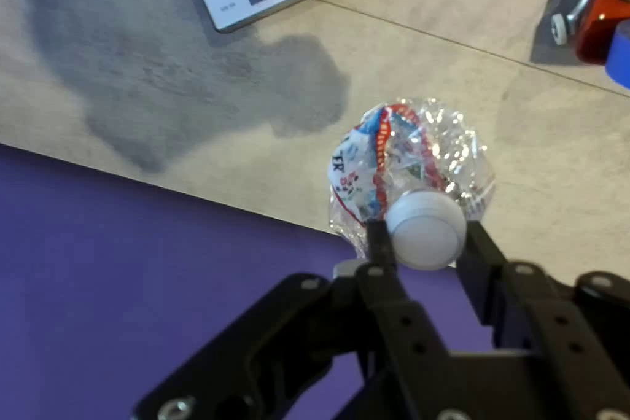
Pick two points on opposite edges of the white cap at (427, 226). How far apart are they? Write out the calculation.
Physical size ~ 2.9 cm
Opposite edges: (417, 191), (439, 268)
Apparent size = sqrt((439 - 417)**2 + (268 - 191)**2) = 80 px
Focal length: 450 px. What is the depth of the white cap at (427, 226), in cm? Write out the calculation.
Depth = focal length * physical size / apparent size = 450 * 2.9 / 80 = 16.3 cm
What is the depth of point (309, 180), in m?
0.45
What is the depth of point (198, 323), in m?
0.40
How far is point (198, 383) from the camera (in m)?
0.09
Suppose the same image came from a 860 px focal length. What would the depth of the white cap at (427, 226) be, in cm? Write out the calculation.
Depth = focal length * physical size / apparent size = 860 * 2.9 / 80 = 31.2 cm
